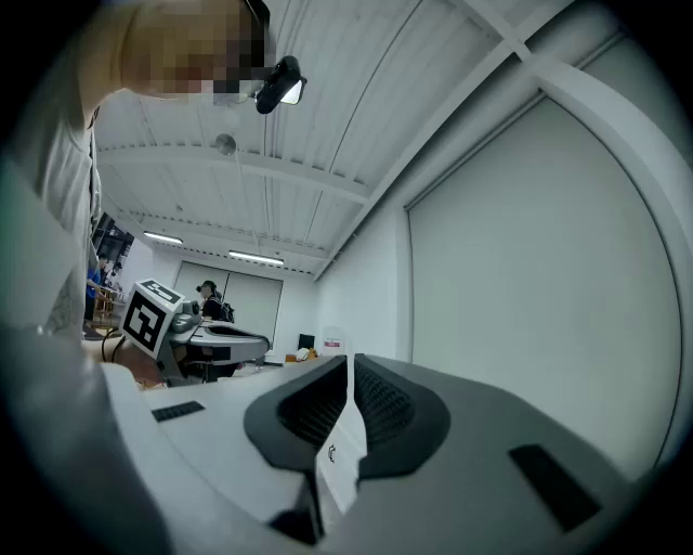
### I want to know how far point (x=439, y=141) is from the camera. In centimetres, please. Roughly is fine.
Roughly 100 centimetres.

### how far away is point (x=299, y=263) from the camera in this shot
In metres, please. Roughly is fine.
Roughly 4.50 metres.

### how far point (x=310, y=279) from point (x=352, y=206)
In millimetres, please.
Roughly 3411 millimetres.

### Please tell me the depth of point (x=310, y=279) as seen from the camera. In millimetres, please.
Roughly 5137 millimetres.

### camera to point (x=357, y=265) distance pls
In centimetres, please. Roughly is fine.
Roughly 223 centimetres.

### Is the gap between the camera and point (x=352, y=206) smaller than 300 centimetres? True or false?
True.

